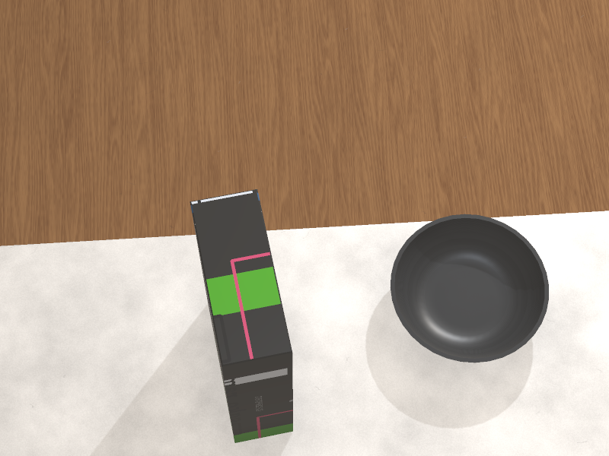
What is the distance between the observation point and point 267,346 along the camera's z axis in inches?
29.75

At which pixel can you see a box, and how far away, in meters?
(246, 314), 0.763 meters

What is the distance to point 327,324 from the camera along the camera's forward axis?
94.8 cm

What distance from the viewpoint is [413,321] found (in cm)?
93.5

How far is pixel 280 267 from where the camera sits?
3.166ft

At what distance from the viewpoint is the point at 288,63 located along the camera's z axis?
1985mm

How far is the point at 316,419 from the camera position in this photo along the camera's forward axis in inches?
36.25

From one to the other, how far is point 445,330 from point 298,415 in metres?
0.120

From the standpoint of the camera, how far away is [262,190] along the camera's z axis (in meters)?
1.903

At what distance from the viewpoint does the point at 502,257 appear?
0.959 metres

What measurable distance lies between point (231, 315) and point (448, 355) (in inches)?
8.23

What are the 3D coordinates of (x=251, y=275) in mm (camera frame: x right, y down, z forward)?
(-31, 27, 773)

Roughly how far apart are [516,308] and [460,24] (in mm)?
1130

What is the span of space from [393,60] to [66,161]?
502 mm

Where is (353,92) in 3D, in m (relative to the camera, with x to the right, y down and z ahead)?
(0.072, -0.200, 1.966)

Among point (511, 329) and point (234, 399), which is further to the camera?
point (511, 329)

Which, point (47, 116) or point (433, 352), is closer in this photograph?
point (433, 352)

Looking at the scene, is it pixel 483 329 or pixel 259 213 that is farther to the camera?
pixel 483 329
